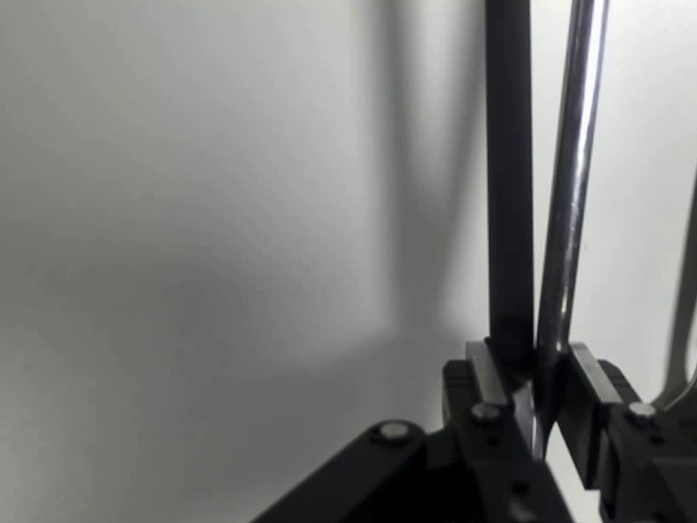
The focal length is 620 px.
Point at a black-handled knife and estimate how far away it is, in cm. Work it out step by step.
Position in the image: (510, 172)
Edge pixels: (487, 188), (533, 187)
Apparent span = sqrt((533 - 487)^2 + (188 - 187)^2) = 46 px
Actual span ≈ 1.1 cm
Depth = focal length * actual span / apparent span = 620 * 1.1 / 46 = 14.8 cm
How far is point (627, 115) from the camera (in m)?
0.19
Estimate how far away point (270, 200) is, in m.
0.19
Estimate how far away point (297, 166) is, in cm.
18.7
